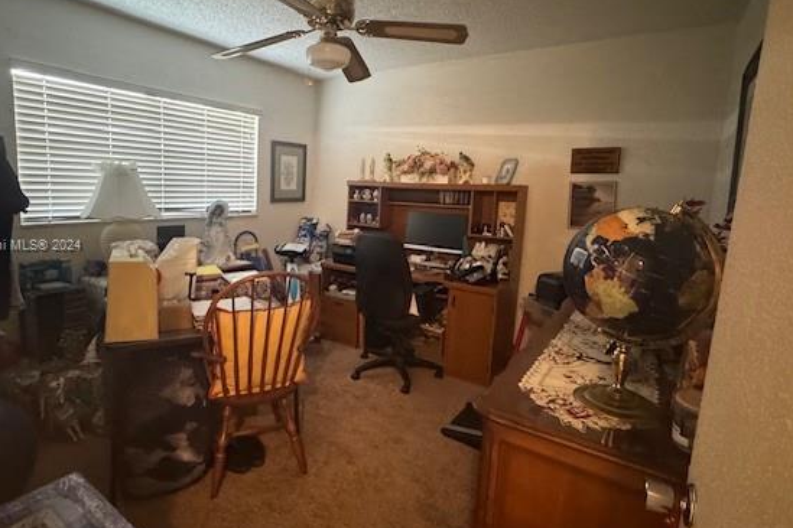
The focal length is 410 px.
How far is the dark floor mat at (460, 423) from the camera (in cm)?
227.9
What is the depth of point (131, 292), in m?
1.56
